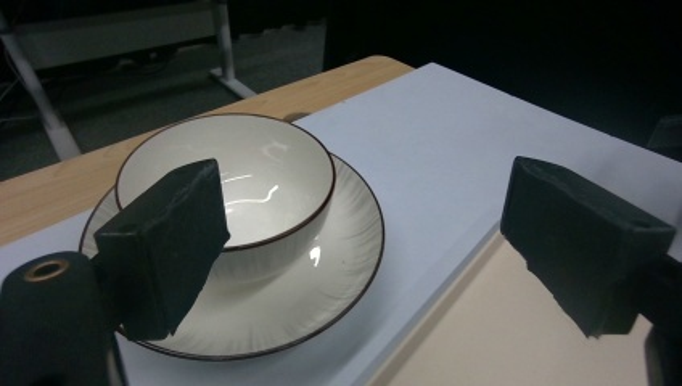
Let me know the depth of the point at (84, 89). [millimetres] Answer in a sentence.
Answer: In camera coordinates, the point at (84, 89) has a depth of 1586mm.
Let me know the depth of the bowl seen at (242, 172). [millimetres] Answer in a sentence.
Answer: In camera coordinates, the bowl seen at (242, 172) has a depth of 259mm.
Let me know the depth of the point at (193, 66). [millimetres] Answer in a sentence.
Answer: In camera coordinates, the point at (193, 66) has a depth of 1858mm.
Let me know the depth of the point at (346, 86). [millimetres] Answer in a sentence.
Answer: In camera coordinates, the point at (346, 86) has a depth of 480mm.
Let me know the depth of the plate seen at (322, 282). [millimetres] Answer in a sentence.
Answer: In camera coordinates, the plate seen at (322, 282) has a depth of 219mm.
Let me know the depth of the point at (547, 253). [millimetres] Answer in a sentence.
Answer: In camera coordinates, the point at (547, 253) has a depth of 83mm.
